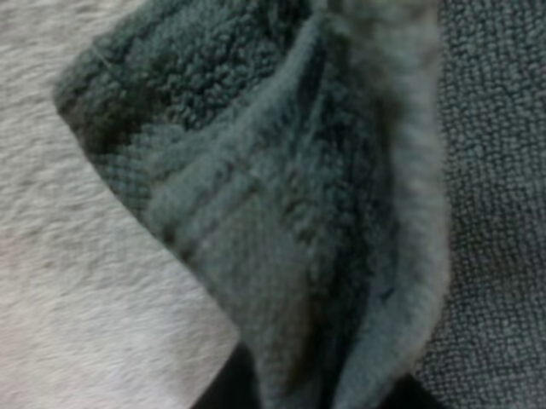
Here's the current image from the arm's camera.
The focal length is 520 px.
Prompt: Quick one: point <447, 351> or point <26, 338>, which is farther out from the camera? Format: JSON
Response: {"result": "point <26, 338>"}

Prompt: Which is farther from the spot the photo was taken from, point <327, 76> or point <15, 66>? Format: JSON
Response: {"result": "point <15, 66>"}

Prompt: Find the distance between point <65, 360> and the camera. In cm, please. Format: JSON
Response: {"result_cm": 16.9}

